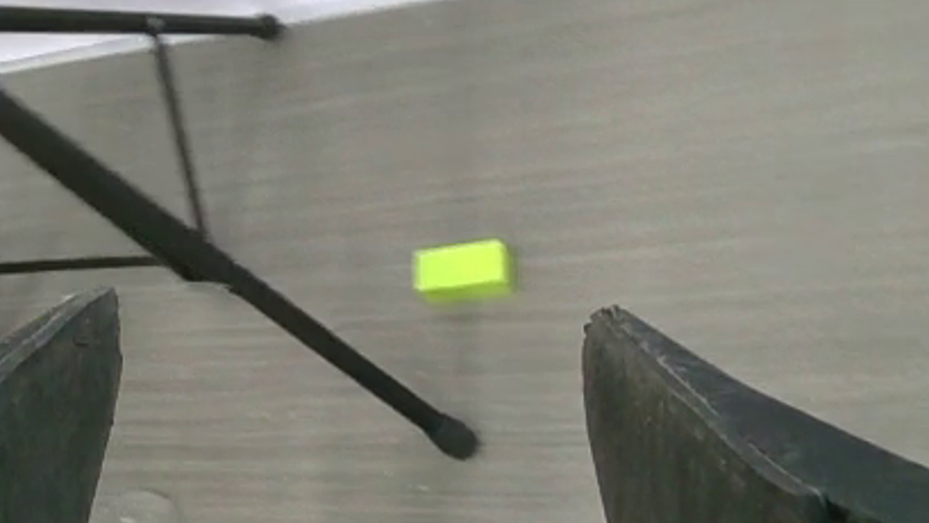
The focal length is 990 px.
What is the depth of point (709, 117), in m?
0.56
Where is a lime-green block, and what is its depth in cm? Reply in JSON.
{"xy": [459, 269], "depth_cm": 54.6}
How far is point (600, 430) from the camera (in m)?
0.14
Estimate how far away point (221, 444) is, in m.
0.58
